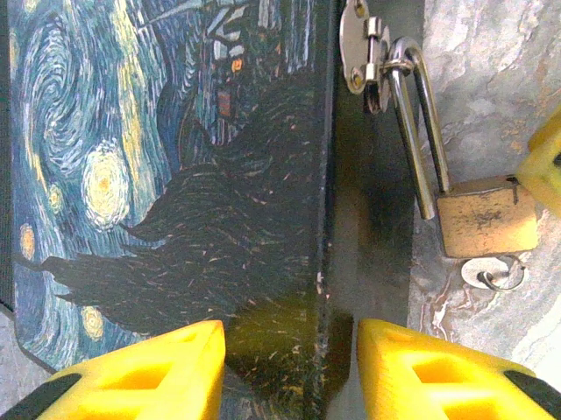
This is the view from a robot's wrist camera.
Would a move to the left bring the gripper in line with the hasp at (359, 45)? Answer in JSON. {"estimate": false}
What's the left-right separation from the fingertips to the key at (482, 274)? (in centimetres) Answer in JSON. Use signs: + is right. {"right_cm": 7.5}
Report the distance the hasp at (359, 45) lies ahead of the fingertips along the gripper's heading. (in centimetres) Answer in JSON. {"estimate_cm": 1.7}
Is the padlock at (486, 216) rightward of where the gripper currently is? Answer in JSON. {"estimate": true}
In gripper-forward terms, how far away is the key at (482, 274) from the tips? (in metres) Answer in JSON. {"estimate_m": 0.041}
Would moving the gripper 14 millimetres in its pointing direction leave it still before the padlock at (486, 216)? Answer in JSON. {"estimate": true}
